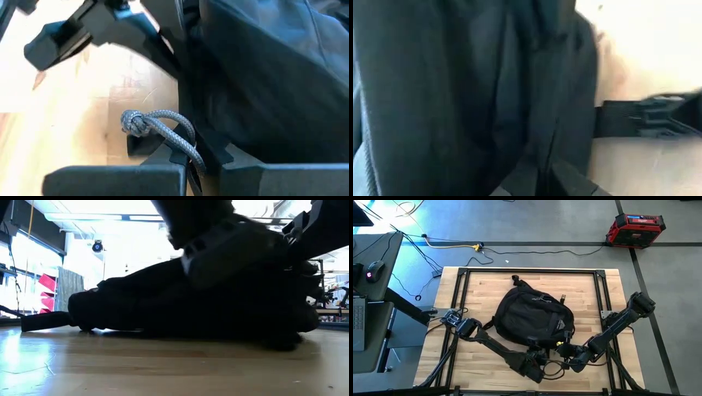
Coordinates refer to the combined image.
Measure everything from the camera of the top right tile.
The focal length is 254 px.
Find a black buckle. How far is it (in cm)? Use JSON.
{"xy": [664, 114], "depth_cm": 13.0}
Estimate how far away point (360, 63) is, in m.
0.084
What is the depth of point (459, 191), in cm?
10.4
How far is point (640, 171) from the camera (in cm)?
14.7
